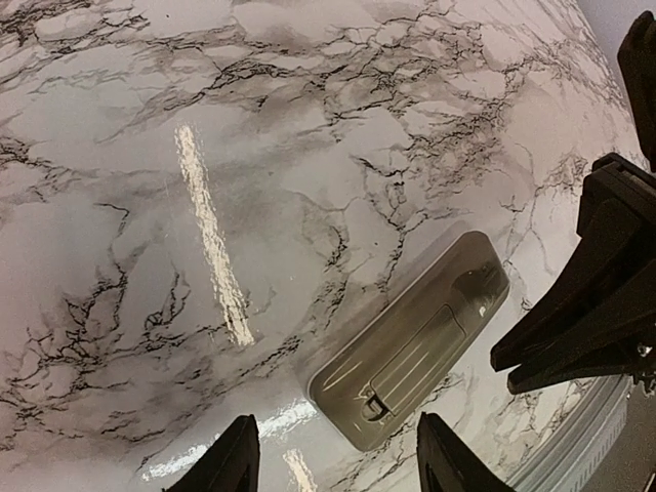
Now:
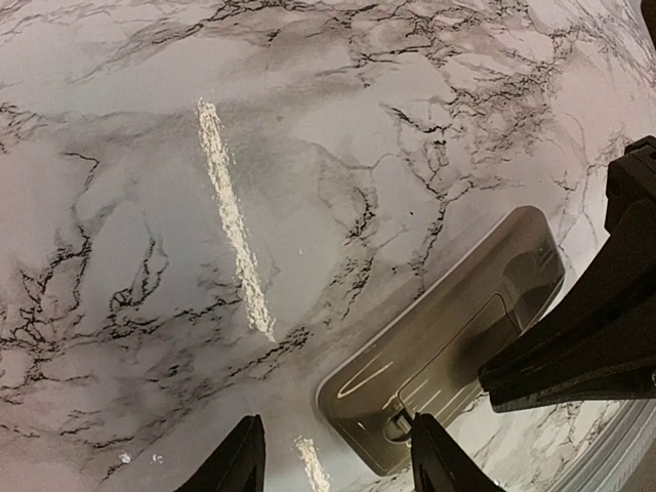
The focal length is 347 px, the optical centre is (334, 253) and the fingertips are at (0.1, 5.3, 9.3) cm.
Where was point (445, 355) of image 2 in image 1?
[405, 353]
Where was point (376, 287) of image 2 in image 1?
[350, 303]
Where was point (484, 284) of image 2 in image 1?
[436, 296]
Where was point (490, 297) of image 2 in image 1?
[440, 307]
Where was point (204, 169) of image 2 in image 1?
[214, 217]
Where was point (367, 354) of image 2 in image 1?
[345, 354]
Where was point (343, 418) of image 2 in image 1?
[329, 405]
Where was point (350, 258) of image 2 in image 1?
[328, 282]
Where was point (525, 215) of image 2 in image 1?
[472, 239]
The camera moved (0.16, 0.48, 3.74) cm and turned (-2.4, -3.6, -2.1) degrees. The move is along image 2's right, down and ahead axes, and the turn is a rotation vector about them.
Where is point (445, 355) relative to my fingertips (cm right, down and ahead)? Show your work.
In image 1: (405, 353)
Lens distortion: too large to triangulate
Depth by eye ≈ 11.3 cm
Right of the camera ≈ 3.9 cm
Down from the camera ≈ 3.5 cm
Offset = (right, down, depth) − fingertips = (3.9, 3.5, 11.3) − (0.1, 5.3, 9.3) = (3.8, -1.8, 2.0) cm
Would the fingertips close on that exact spot? no
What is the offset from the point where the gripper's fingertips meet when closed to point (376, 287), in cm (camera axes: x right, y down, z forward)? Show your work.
In image 1: (350, 303)
Lens distortion: small
Without the rotation = (350, 303) rotated by (2.4, 3.6, 2.1) degrees = (370, 289)
Shift in x = 370 − 376 = -6 px, too small to triangulate
Depth by eye ≈ 12.9 cm
Right of the camera = (x − centre x) × depth ÷ focal length = (376 − 334) × 12.9 ÷ 347 = 1.6 cm
Down from the camera = (y − centre y) × depth ÷ focal length = (287 − 253) × 12.9 ÷ 347 = 1.3 cm
Offset = (right, down, depth) − fingertips = (1.6, 1.3, 12.9) − (0.1, 5.3, 9.3) = (1.5, -4.0, 3.6) cm
Would the fingertips close on that exact spot? no
